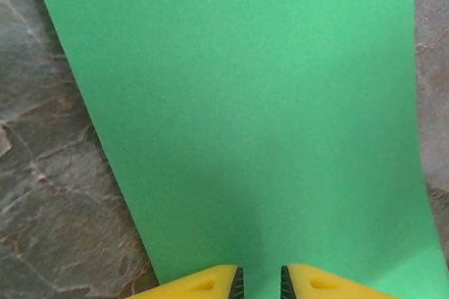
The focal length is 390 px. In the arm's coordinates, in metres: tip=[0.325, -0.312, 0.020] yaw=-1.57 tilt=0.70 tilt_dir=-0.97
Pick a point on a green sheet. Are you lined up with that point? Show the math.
Green sheet: pixel (236, 34)
Where the gripper would land if lowered straight down: (252, 275)
Gap right in the image ≈ -0.004 m
Gap up in the image ≈ 0.059 m
Image right, in the arm's axes = (cos(yaw), sin(yaw)) = (cos(-1.57), sin(-1.57)) = (0.001, -1.000)
Image up, in the arm's axes = (-sin(yaw), cos(yaw)) = (1.000, 0.001)
Move = gap right × image right + gap up × image up = -0.004 × (0.001, -1.000) + 0.059 × (1.000, 0.001) = (0.059, 0.004) m
Goal = tip + move = (0.325, -0.312) + (0.059, 0.004) = (0.384, -0.308) m
Distance to move = √(0.059² + 0.004²) = 0.059 m
Lined up (within 0.02 m)? 0.059 ≥ 0.02, so no
